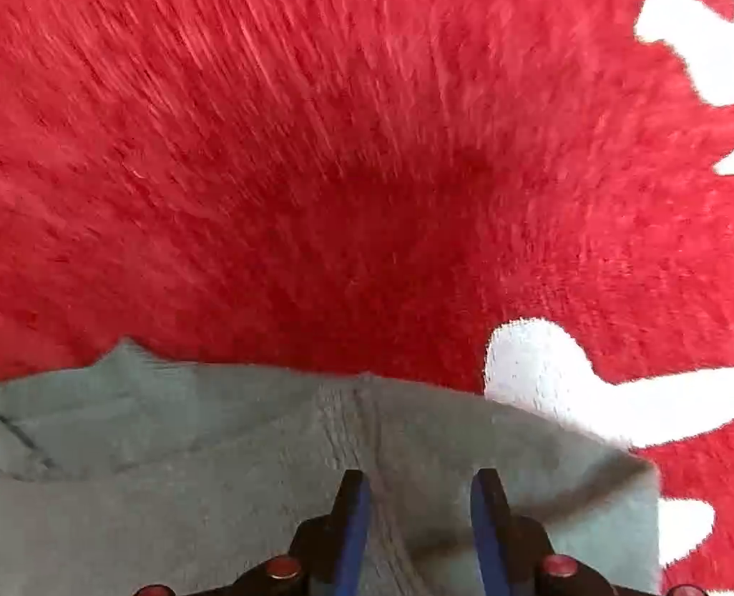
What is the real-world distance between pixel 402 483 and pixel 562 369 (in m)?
0.081

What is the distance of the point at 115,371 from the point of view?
199 mm

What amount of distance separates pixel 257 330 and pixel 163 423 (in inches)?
2.61

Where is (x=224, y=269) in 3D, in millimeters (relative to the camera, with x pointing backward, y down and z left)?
(-171, -13, 57)

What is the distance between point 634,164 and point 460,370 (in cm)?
11.0

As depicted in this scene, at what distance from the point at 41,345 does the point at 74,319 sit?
42mm

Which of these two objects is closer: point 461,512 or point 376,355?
point 461,512

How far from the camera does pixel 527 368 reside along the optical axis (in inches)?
6.77

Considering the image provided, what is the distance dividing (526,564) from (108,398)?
21.3cm

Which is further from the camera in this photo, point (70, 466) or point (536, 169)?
point (70, 466)

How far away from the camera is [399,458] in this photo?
150 millimetres

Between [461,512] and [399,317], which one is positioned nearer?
[461,512]

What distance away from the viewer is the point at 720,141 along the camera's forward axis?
0.405ft

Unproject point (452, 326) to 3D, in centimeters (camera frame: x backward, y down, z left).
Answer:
(-18.3, 1.2, -3.6)

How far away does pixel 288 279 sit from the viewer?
17.6cm

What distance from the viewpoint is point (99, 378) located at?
0.662 feet

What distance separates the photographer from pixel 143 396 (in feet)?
0.642

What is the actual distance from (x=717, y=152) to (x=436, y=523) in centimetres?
18.1

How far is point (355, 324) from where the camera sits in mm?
186

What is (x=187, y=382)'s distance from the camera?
0.193m

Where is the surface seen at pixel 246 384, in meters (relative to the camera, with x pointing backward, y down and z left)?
(-0.187, 0.037, 0.054)
